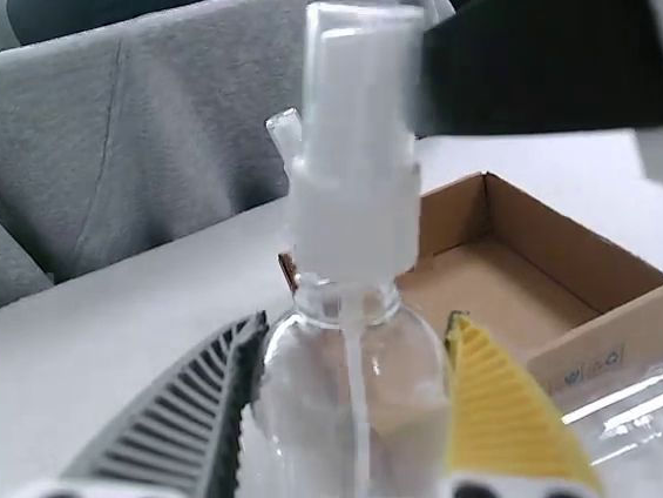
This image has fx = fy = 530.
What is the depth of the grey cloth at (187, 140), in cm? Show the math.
Actual size ≈ 17.9 cm
Edges: (140, 19), (219, 220)
Apparent size = sqrt((219 - 140)^2 + (220 - 19)^2) = 216 px
Depth = focal length * actual size / apparent size = 530 * 17.9 / 216 = 43.9 cm
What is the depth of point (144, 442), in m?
0.083
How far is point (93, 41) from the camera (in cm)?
39.3
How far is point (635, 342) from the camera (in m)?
0.242
